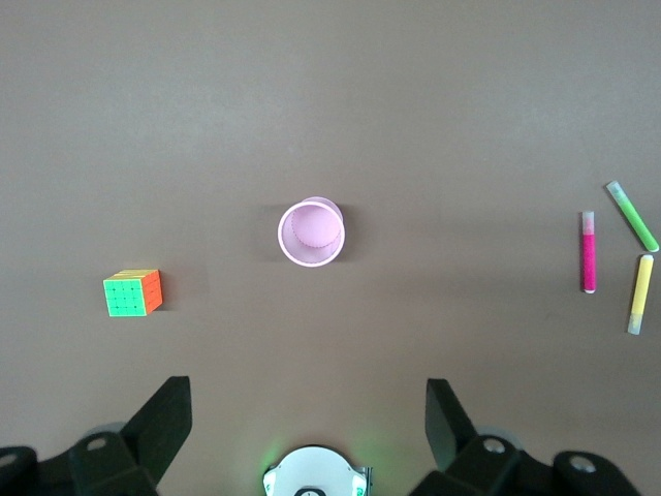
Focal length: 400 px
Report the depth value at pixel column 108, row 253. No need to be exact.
Around 0.67 metres.
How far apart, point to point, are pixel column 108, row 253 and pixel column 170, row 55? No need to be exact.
Around 0.33 metres.
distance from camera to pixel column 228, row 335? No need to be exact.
Around 0.69 metres.
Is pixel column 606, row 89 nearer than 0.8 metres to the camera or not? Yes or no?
Yes.
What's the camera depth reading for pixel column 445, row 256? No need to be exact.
Around 0.64 metres.
